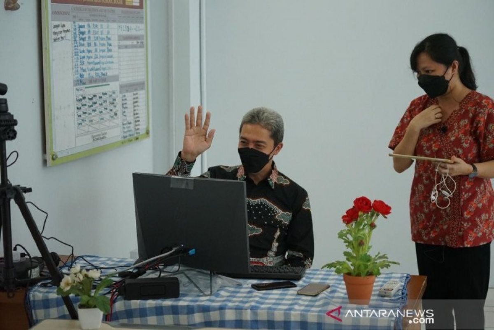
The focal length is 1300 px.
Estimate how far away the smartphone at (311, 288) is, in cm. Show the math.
Edge pixels: (299, 289), (327, 289)
True span across the line of sight ≈ 9.1 cm
Apparent span = 327 - 299 = 28 px
Distance from the camera = focal length · true span / apparent span = 1300 · 9.1 / 28 = 422.5 cm
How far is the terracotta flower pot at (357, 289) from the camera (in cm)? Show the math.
Edge pixels: (343, 277), (376, 277)
True span across the line of sight ≈ 10.2 cm
Apparent span = 376 - 343 = 33 px
Distance from the camera = focal length · true span / apparent span = 1300 · 10.2 / 33 = 401.8 cm
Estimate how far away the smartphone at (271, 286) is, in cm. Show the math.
Edge pixels: (251, 287), (295, 283)
True span across the line of sight ≈ 14.5 cm
Apparent span = √((295 - 251)² + (287 - 283)²) = 44 px
Distance from the camera = focal length · true span / apparent span = 1300 · 14.5 / 44 = 428.4 cm
